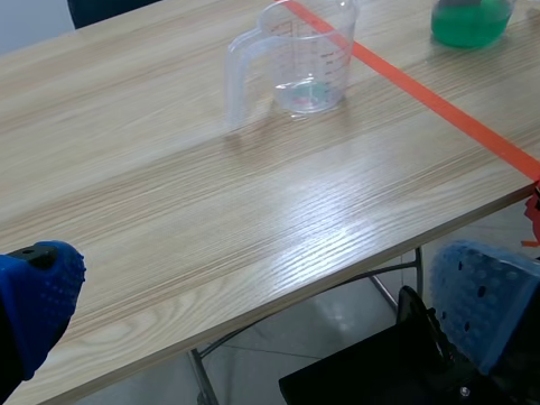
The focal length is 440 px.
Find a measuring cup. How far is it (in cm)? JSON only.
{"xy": [292, 46], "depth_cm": 38.5}
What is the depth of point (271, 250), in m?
0.340
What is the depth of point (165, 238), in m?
0.367
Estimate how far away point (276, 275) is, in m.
0.325
